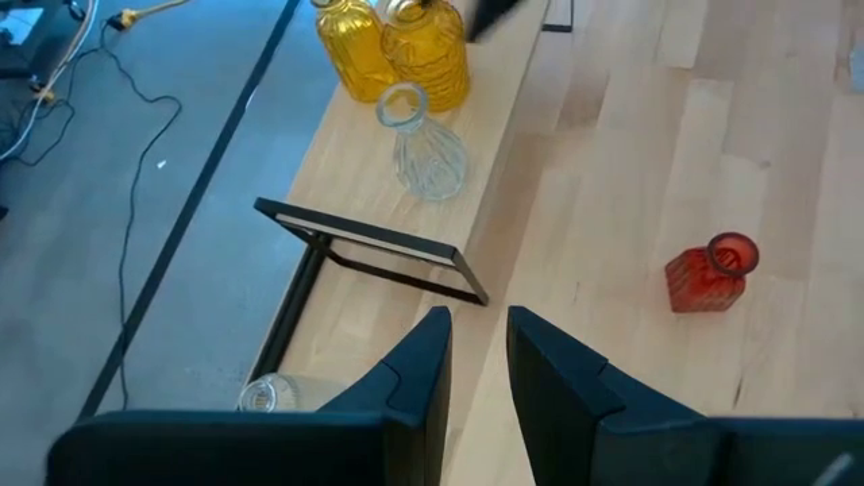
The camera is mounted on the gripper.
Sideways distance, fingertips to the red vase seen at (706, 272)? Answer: Estimate: 22.7cm to the right.
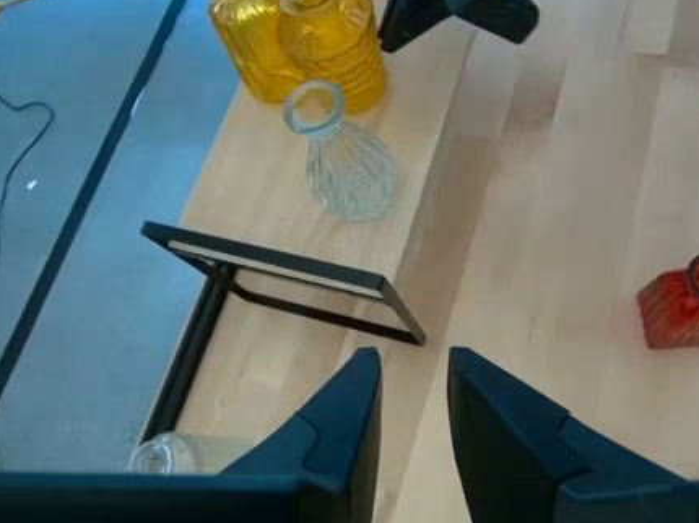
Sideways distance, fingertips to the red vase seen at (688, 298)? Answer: Estimate: 22.6cm to the right.
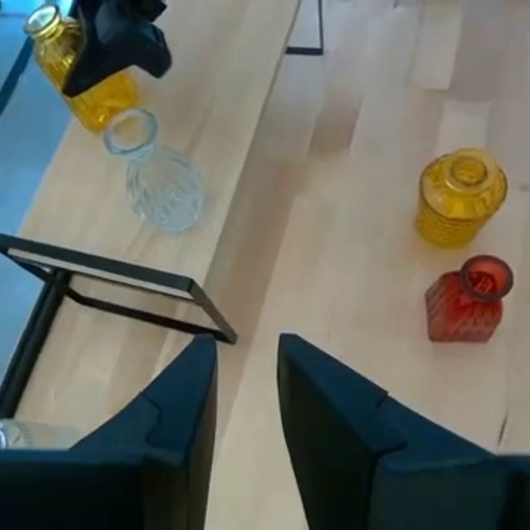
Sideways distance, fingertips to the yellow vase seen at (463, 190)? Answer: Estimate: 21.6cm to the right.
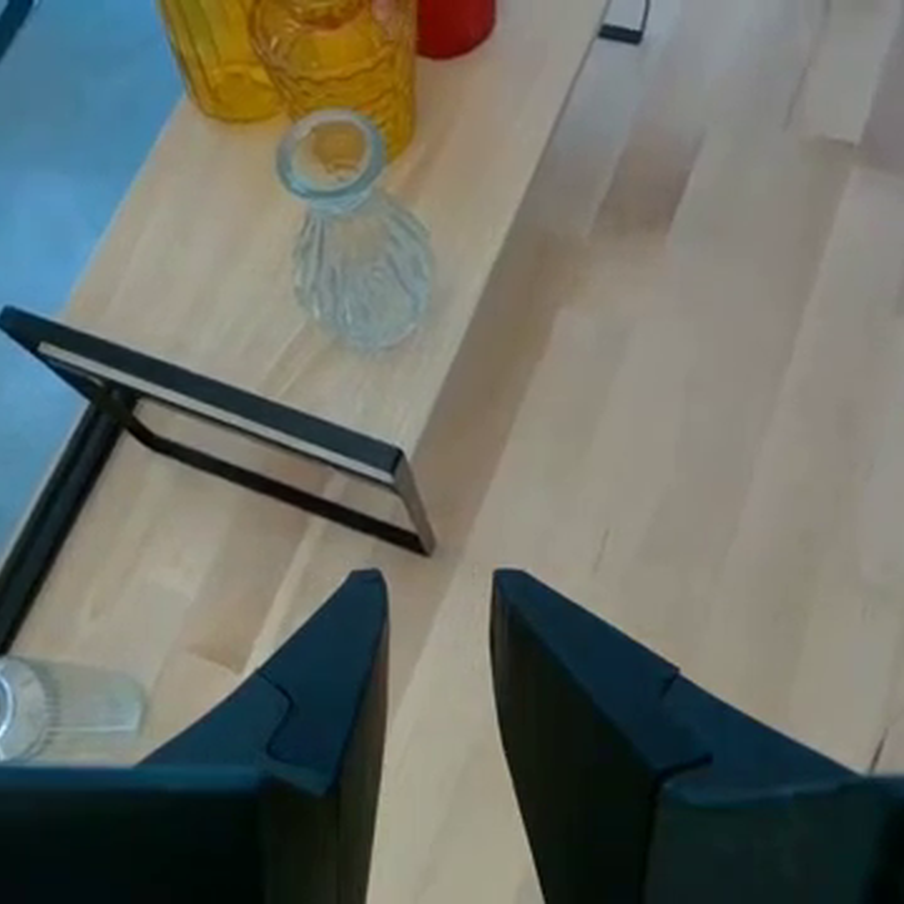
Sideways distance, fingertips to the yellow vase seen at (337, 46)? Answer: Estimate: 2.0cm to the left.
